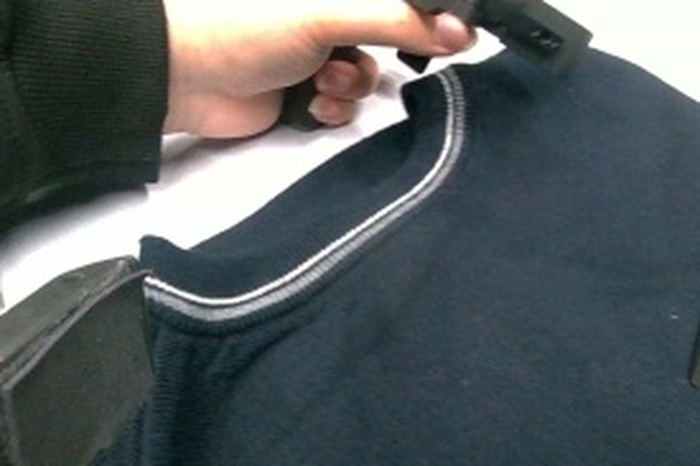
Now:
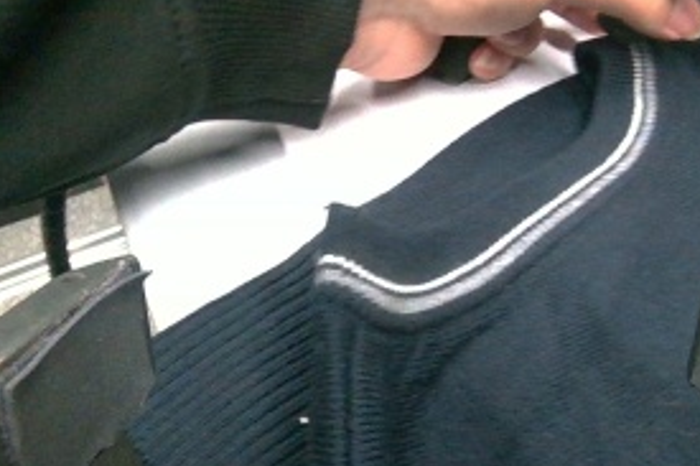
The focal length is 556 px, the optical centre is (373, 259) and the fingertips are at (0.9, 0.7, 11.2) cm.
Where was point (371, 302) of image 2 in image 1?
[173, 310]
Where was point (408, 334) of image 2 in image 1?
[214, 337]
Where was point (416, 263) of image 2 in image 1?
[224, 281]
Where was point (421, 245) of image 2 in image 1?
[230, 266]
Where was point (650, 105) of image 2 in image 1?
[457, 141]
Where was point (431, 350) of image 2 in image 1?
[237, 349]
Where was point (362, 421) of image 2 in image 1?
[157, 408]
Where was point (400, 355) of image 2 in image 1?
[207, 353]
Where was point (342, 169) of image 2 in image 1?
[189, 211]
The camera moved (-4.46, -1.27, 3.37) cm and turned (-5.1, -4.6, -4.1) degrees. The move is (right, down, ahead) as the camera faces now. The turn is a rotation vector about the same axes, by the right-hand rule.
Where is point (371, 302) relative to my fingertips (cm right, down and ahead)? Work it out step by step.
Same point in image 1: (173, 310)
Lens distortion: small
Corrected for the turn = (173, 310) rotated by (5.1, 4.6, 4.1) degrees = (221, 247)
Shift in x = 221 - 371 = -150 px
Pixels from centre = 221 - 373 = -152 px
Depth = (focal length · move right - pixels from centre · move ahead) / shift = (556 · (-4.46) - (-152) · 3.37) / (-150) = (-2479.76 - (-512.24)) / (-150) = -1967.52 / (-150) = 13.1 cm
Right of the camera = (x - centre x) · depth / focal length = (371 - 373) · 13.1 / 556 = 0.0 cm
Down from the camera = (y - centre y) · depth / focal length = (302 - 259) · 13.1 / 556 = 1.0 cm
From the fingertips = (right, down, depth) - fingertips = (0.0, 1.0, 13.1) - (0.9, 0.7, 11.2) = (-0.9, 0.3, 1.9) cm
Is that point where the fingertips would close? no
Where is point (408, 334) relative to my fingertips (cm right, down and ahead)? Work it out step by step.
Same point in image 1: (214, 337)
Lens distortion: small
Corrected for the turn = (214, 337) rotated by (5.1, 4.6, 4.1) degrees = (259, 276)
Shift in x = 259 - 408 = -149 px
Pixels from centre = 259 - 373 = -114 px
Depth = (focal length · move right - pixels from centre · move ahead) / shift = (556 · (-4.46) - (-114) · 3.37) / (-149) = (-2479.76 - (-384.18)) / (-149) = -2095.58 / (-149) = 14.1 cm
Right of the camera = (x - centre x) · depth / focal length = (408 - 373) · 14.1 / 556 = 0.9 cm
Down from the camera = (y - centre y) · depth / focal length = (334 - 259) · 14.1 / 556 = 1.9 cm
From the fingertips = (right, down, depth) - fingertips = (0.9, 1.9, 14.1) - (0.9, 0.7, 11.2) = (0.0, 1.2, 2.9) cm
Is that point where the fingertips would close? no
